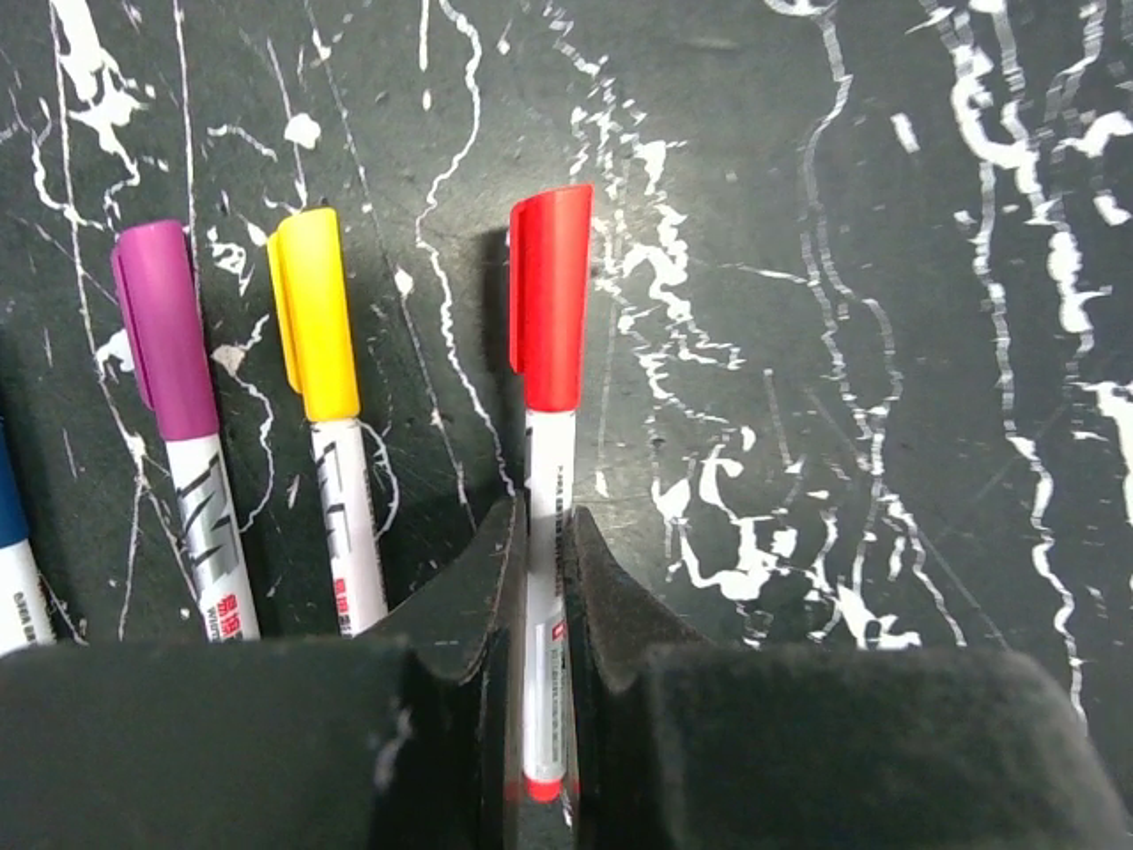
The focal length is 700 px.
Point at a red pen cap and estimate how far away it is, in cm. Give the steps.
Pixel: (553, 220)
Opposite edges: (541, 409), (552, 190)
Apparent size = sqrt((552 - 541)^2 + (409 - 190)^2) = 219 px
Real size: about 4.0 cm
Distance = focal length * real size / apparent size = 700 * 4.0 / 219 = 12.8 cm
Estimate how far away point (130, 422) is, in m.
0.143
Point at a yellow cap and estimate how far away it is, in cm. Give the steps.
Pixel: (305, 252)
Opposite edges: (300, 214), (324, 420)
Apparent size = sqrt((324 - 300)^2 + (420 - 214)^2) = 207 px
Real size: about 4.1 cm
Distance = focal length * real size / apparent size = 700 * 4.1 / 207 = 13.9 cm
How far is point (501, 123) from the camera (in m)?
0.150
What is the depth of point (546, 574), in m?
0.139
